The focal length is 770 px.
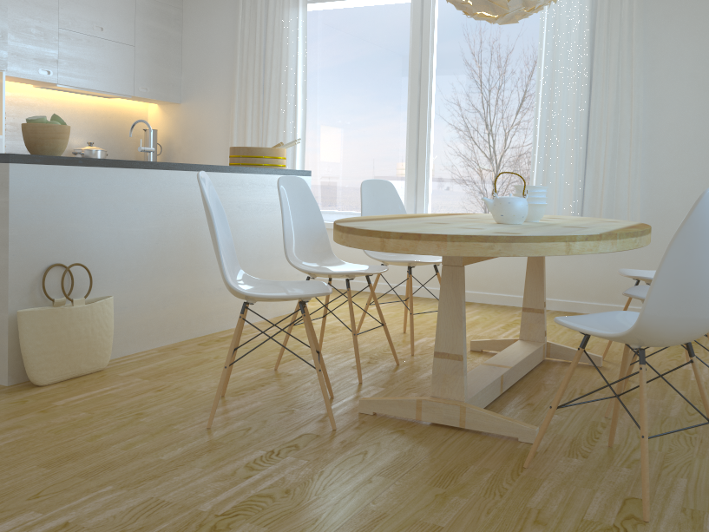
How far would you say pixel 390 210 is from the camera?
4.43 meters

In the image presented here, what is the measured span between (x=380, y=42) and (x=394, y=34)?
0.13 metres

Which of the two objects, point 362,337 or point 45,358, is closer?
point 45,358

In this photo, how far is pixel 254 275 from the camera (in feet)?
15.5

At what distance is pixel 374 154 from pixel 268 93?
41.8 inches

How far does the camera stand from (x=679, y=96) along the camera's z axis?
506cm

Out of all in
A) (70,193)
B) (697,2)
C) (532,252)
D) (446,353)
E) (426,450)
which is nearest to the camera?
(532,252)

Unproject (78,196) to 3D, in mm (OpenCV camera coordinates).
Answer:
(-1230, -311, 3427)

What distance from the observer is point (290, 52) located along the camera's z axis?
248 inches

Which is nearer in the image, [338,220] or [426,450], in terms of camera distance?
[426,450]

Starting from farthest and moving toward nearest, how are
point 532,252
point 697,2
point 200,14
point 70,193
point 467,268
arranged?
point 200,14
point 467,268
point 697,2
point 70,193
point 532,252

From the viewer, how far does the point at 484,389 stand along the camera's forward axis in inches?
119

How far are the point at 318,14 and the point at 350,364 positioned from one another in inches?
145

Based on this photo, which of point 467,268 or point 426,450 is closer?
point 426,450

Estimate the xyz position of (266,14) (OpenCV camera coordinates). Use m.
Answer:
(-0.75, -2.14, 6.43)

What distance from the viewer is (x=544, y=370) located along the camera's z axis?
373 centimetres

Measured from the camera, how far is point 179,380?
3354 mm

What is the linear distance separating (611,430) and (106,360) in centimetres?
217

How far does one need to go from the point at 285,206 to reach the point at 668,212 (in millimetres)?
2908

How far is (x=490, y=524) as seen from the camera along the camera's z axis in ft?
6.65

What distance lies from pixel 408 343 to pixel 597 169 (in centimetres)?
203

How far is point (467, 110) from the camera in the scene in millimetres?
5832

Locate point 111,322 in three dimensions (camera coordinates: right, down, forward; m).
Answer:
(-1.10, 0.25, 3.51)
